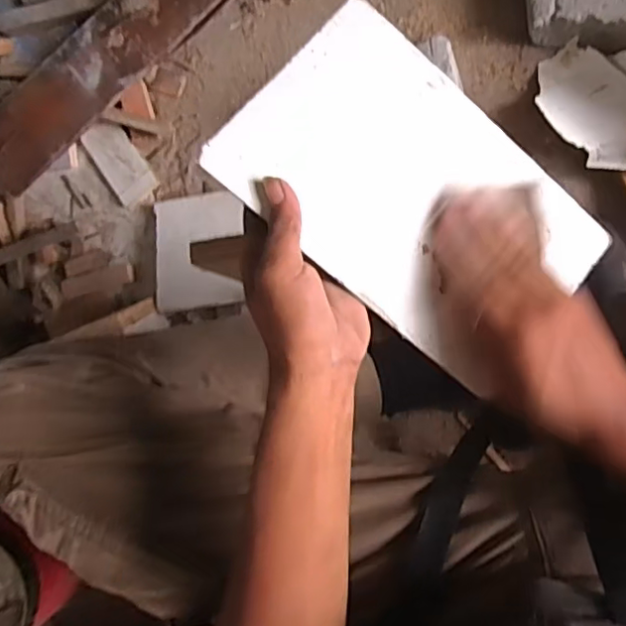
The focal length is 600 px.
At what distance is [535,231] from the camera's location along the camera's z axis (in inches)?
15.05

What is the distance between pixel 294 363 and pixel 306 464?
0.059 m

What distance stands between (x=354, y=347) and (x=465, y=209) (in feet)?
0.373

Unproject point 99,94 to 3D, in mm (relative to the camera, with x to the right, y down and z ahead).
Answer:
(-279, -300, 809)

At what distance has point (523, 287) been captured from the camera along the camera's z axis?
14.19 inches

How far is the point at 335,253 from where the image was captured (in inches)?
15.05

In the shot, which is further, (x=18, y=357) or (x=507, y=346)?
(x=18, y=357)

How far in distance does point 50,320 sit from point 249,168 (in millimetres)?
617

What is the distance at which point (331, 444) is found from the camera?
0.374m

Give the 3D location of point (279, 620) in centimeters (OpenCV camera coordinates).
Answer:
(-1.3, 16.3, 37.3)

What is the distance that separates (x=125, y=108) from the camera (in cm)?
83.1

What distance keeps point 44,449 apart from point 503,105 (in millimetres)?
603

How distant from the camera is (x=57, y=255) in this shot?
2.939ft

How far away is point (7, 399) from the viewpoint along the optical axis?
513 millimetres

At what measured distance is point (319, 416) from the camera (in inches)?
14.39

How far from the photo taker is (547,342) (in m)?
0.346

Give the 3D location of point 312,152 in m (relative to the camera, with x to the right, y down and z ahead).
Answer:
(0.001, -0.104, 0.368)

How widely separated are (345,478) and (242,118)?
22.9 cm

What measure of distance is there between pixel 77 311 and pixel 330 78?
631mm
